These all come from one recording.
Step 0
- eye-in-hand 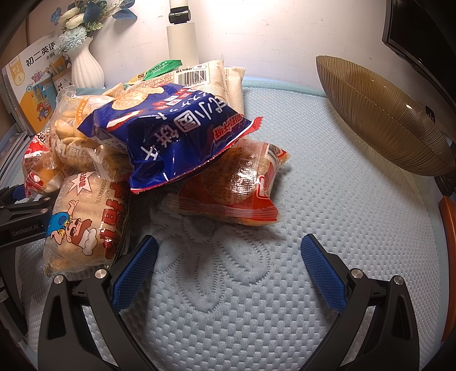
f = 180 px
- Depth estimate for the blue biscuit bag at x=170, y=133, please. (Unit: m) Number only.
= 0.078
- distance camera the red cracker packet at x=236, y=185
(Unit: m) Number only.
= 0.102
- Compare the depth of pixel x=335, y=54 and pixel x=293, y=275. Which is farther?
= pixel x=335, y=54
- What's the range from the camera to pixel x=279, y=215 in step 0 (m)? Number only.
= 0.121
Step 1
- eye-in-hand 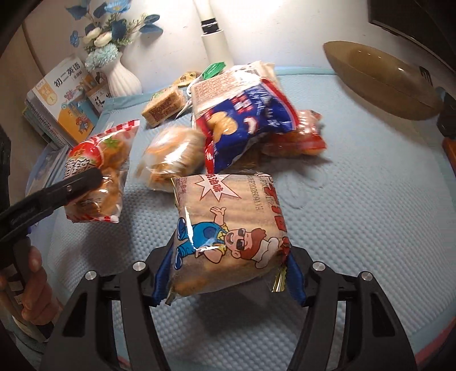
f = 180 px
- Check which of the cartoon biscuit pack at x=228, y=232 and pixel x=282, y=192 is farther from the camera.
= pixel x=282, y=192
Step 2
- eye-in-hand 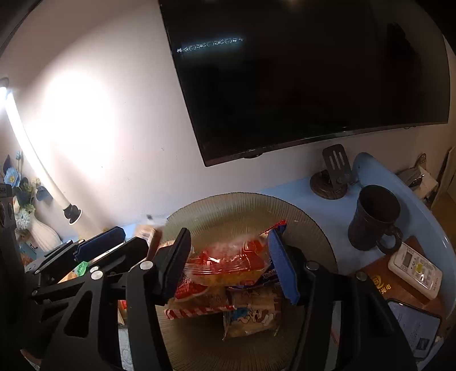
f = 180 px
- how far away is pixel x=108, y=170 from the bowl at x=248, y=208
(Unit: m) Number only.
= 0.291
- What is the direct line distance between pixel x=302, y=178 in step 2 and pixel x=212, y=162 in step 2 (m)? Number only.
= 0.269
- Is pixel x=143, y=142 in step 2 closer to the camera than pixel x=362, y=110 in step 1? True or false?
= false
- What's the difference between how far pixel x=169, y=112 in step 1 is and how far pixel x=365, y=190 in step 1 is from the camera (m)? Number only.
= 0.128
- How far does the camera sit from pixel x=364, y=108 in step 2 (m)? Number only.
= 0.185
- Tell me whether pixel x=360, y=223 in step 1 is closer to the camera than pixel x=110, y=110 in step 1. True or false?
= true
